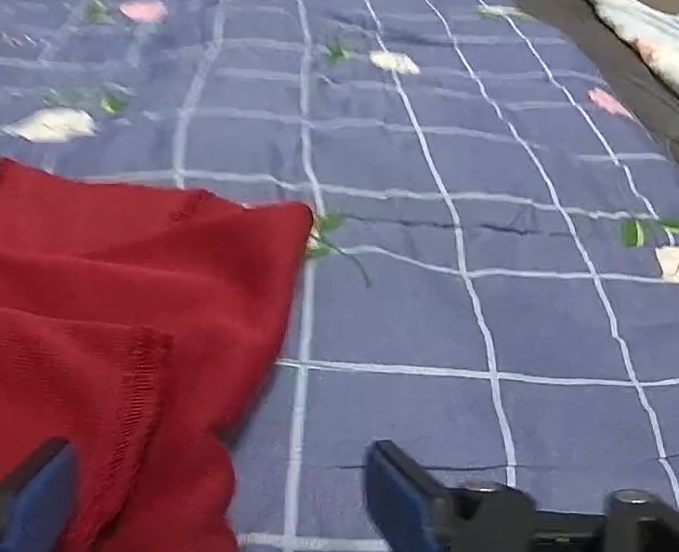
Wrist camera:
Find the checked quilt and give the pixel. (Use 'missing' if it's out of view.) column 492, row 298
